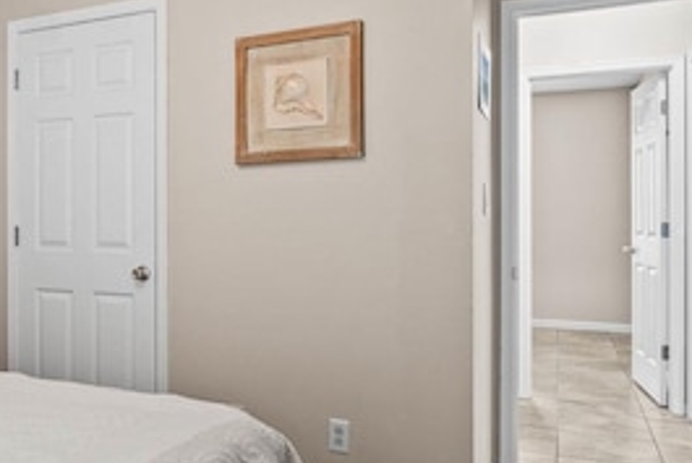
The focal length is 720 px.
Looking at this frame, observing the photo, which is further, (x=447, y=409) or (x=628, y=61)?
(x=628, y=61)

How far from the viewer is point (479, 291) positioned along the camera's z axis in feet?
8.93

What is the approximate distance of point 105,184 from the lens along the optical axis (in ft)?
10.0

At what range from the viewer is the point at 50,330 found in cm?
318

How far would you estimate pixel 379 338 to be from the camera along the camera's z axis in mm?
2703

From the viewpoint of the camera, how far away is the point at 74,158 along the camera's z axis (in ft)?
10.2

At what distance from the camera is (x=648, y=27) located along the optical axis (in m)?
4.76

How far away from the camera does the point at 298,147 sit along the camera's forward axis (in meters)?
2.75

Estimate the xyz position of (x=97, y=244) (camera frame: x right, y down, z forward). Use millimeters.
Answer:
(-1125, 58, 3079)

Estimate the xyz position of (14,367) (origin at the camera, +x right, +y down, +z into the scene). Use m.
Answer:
(-1.60, 0.66, 3.23)

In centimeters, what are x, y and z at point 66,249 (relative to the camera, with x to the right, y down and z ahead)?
(-130, 8, 313)

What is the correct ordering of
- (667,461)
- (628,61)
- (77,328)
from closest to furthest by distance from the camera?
(77,328), (667,461), (628,61)

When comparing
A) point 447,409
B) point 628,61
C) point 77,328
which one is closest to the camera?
point 447,409

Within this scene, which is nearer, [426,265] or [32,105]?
[426,265]

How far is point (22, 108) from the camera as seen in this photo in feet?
10.4

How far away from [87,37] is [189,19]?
1.76 feet

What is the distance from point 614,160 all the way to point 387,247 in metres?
5.51

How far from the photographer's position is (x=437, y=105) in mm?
2609

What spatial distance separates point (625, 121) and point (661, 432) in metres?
4.04

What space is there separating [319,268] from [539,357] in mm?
3997

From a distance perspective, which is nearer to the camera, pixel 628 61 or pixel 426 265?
pixel 426 265

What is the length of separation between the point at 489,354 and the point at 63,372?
1.86m

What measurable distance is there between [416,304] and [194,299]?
2.96 feet
